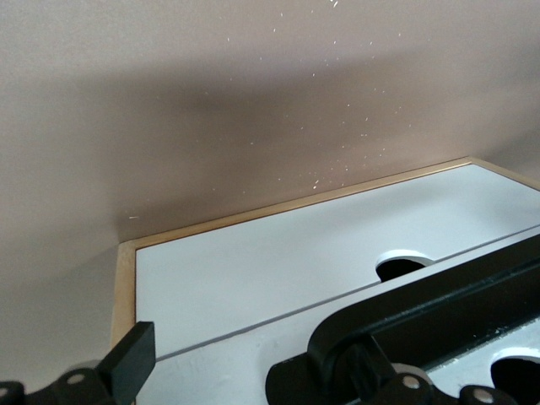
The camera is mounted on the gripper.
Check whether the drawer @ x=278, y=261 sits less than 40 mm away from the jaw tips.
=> no
